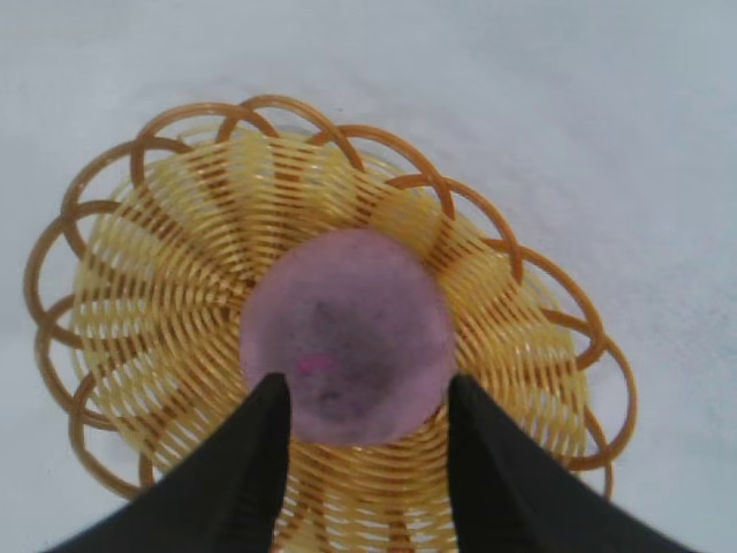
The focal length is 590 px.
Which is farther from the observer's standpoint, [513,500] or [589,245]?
[589,245]

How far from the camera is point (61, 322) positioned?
180 mm

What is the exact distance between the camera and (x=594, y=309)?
20.6 cm

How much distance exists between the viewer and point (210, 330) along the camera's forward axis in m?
0.20

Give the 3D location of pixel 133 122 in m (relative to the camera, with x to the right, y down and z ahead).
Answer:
(-0.081, -0.048, 0.201)

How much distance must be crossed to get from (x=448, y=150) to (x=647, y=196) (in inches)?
2.82

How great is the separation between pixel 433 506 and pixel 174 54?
0.559 feet

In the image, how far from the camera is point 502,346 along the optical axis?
0.18 m

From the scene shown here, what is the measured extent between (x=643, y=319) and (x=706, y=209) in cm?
4.5

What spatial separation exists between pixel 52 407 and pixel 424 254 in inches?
5.27

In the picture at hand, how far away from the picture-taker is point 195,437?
0.624 feet

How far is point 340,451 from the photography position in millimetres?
186

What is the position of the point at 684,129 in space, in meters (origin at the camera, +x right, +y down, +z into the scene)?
(0.110, -0.048, 0.210)

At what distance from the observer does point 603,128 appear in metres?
0.21

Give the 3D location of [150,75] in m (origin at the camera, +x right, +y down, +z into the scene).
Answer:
(-0.075, -0.064, 0.201)

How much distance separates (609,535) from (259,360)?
0.11 meters

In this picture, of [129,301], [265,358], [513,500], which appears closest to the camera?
[513,500]

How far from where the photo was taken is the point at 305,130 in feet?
0.65

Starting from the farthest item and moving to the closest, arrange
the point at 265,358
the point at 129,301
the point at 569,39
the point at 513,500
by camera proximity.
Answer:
the point at 569,39
the point at 129,301
the point at 265,358
the point at 513,500

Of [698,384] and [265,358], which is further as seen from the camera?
[698,384]

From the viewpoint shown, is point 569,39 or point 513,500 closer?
point 513,500

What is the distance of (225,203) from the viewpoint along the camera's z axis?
7.45 inches

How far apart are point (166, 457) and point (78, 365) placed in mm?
38
